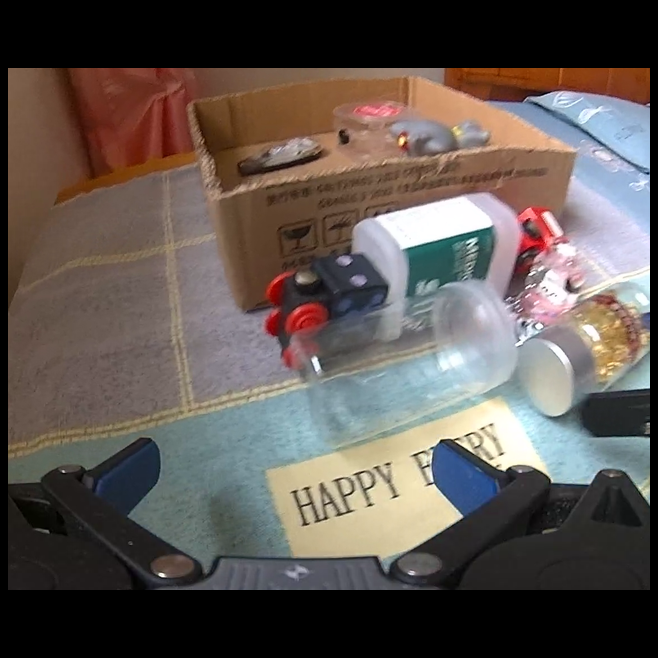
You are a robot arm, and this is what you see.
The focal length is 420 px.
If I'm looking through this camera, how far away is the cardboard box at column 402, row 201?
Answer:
Approx. 22.3 cm.
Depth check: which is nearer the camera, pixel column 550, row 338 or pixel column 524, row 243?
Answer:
Pixel column 550, row 338.
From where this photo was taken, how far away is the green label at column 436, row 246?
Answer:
Approx. 18.8 cm.
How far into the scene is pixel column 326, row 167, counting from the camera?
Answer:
Approx. 34.8 cm.
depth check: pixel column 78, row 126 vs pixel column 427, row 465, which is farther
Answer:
Pixel column 78, row 126.
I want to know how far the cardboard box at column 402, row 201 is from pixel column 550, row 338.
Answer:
Approx. 10.7 cm.
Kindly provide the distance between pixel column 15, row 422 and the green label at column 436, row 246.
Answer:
Approx. 24.3 cm.
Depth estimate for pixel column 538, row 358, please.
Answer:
Approx. 18.7 cm.
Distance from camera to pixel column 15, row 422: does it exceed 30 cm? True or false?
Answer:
False.
